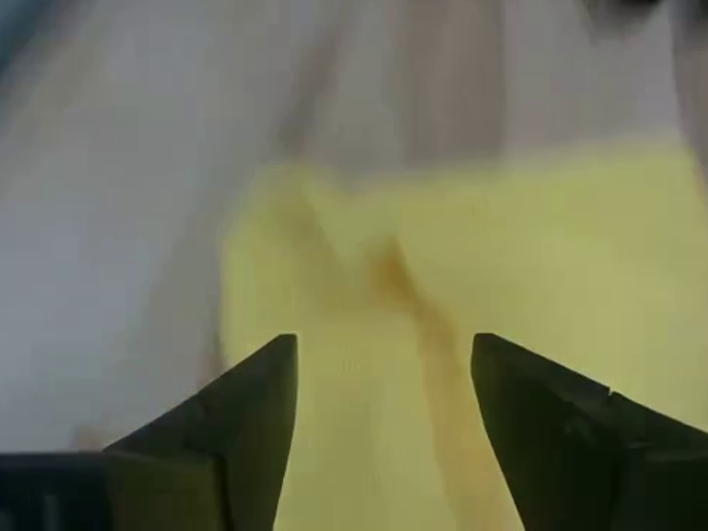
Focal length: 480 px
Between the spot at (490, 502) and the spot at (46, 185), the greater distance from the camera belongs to the spot at (46, 185).
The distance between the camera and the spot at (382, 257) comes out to 19.9 cm.
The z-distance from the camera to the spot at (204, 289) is 18.6 cm.
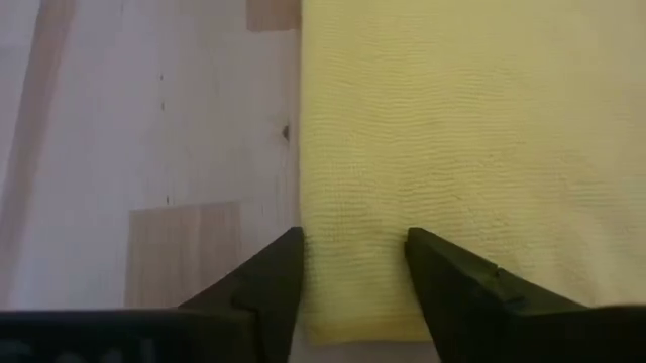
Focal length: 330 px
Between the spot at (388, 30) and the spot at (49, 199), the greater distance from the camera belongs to the spot at (388, 30).
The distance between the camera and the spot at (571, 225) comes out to 11.1 cm.
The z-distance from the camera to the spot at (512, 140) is 12.0 cm.
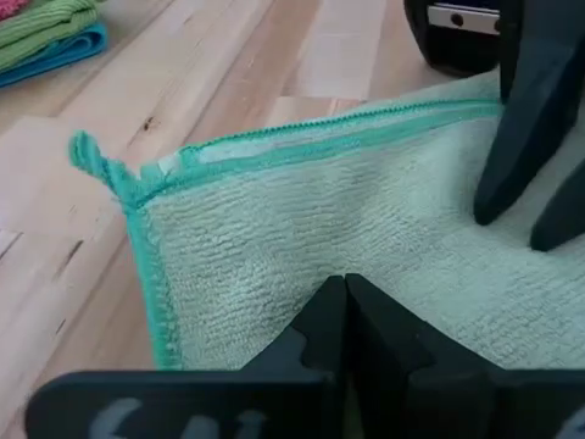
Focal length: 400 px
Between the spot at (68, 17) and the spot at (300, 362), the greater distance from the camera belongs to the spot at (68, 17).
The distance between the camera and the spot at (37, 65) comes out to 23.4 cm.
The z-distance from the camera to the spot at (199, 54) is 23.6 cm.
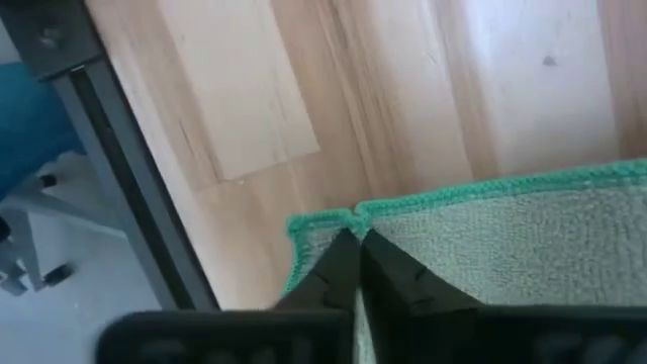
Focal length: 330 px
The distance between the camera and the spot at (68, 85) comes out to 8.7 cm.
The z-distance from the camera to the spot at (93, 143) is 9.0 cm.
